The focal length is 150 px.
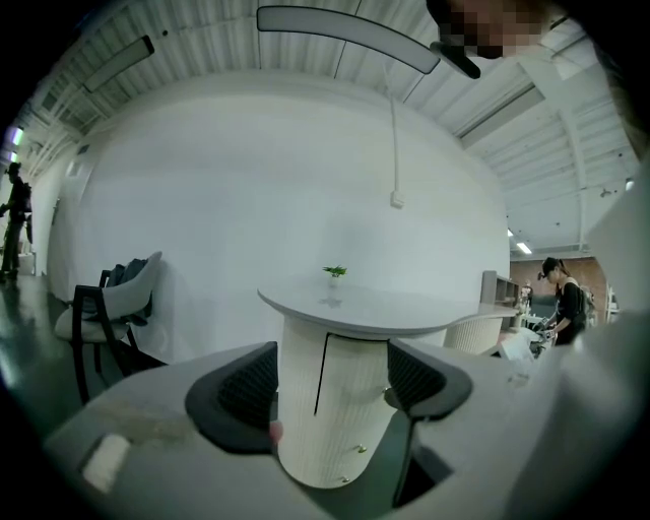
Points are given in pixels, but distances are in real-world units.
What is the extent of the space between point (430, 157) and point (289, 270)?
1408mm

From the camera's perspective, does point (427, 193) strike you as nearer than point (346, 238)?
No

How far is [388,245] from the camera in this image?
2.798 ft

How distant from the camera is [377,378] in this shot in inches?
9.32

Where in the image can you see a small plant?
(334, 273)

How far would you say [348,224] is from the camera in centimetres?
80.9

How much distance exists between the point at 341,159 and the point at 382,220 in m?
0.447

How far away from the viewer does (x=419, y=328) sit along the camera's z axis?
187 millimetres

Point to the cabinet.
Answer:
[330,407]

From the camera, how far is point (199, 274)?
64.0 cm

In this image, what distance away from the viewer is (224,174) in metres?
0.683

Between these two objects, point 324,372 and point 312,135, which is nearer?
point 324,372

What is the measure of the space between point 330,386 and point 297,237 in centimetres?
64.2

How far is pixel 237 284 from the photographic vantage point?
2.230 ft

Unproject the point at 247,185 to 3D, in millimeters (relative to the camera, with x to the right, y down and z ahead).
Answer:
(-432, -411, 709)

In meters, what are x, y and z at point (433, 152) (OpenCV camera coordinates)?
(0.914, -0.956, 1.007)

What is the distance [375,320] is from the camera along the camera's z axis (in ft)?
0.670

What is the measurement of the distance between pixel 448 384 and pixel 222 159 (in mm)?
1125

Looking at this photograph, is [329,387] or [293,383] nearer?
[329,387]
